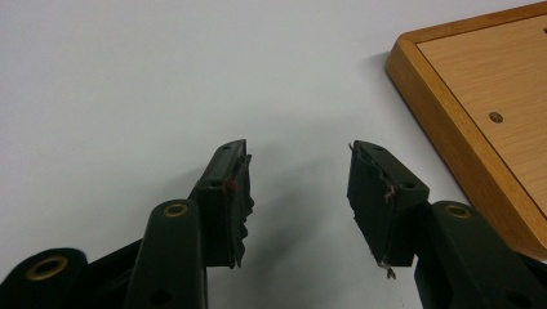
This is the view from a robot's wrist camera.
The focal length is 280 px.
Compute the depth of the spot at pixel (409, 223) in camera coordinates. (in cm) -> 7.4 centimetres
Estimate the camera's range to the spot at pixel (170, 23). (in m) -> 0.213 metres
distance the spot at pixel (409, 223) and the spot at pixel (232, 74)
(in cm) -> 15.5 centimetres
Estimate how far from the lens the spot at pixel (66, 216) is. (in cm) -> 14.5 centimetres
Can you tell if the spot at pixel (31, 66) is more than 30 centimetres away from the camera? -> No
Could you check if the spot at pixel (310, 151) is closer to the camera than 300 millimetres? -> Yes
